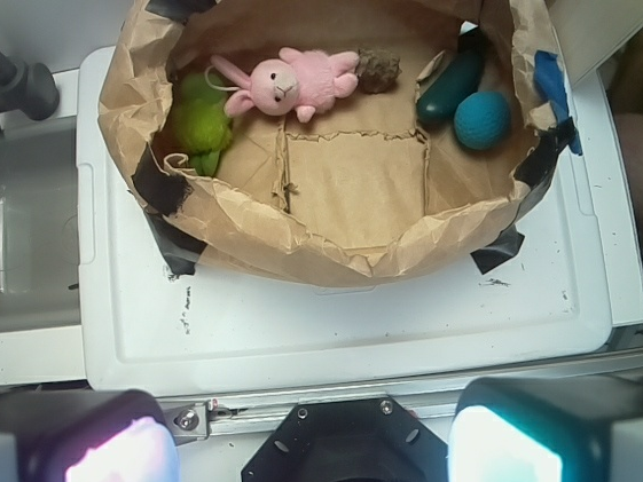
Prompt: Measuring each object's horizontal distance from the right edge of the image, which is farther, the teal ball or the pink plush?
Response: the pink plush

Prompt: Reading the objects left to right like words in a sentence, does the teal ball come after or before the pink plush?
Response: after

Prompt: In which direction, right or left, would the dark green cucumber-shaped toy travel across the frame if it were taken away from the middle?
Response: right

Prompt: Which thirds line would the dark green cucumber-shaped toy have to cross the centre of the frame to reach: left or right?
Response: left

